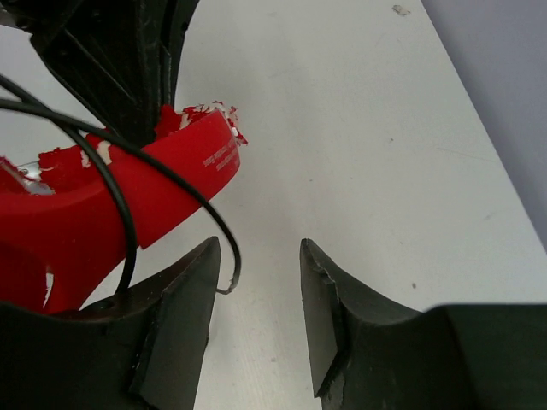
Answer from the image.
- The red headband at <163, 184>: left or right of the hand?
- left
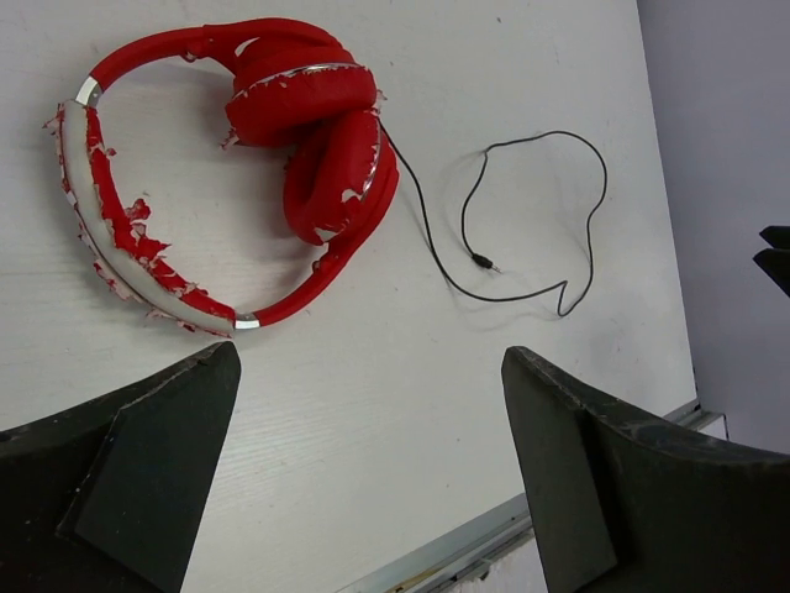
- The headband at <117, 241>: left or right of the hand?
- left
